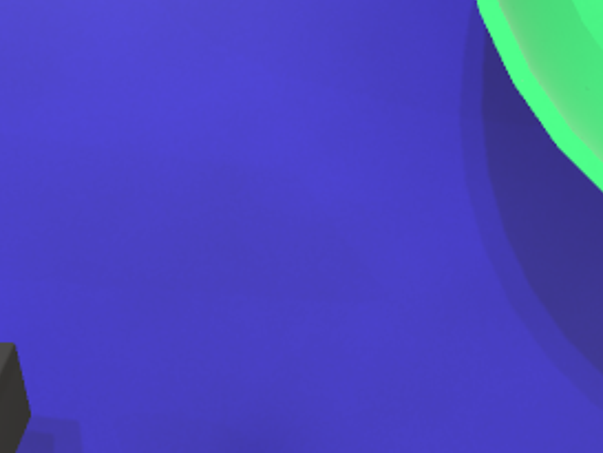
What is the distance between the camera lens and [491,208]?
0.482 ft

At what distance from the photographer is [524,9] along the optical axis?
0.13 meters

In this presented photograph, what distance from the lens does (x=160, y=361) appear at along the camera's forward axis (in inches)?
5.60

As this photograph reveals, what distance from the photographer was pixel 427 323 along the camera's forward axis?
0.482 feet

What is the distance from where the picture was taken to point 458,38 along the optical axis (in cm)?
14.4

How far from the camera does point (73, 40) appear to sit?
13.7cm

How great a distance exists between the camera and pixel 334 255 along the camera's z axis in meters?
0.14

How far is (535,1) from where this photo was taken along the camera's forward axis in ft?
0.44
